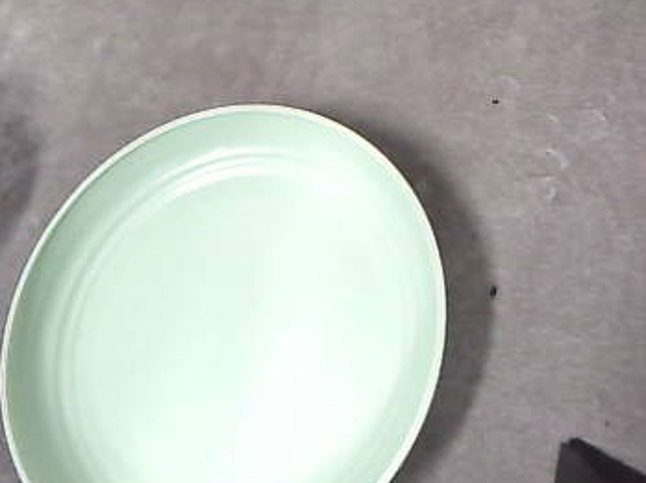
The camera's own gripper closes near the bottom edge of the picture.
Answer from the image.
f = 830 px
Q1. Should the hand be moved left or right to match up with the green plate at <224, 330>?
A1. left

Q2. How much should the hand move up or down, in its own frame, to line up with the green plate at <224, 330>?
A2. 3.3 inches down.

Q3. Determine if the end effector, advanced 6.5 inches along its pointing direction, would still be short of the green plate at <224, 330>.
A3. Yes.

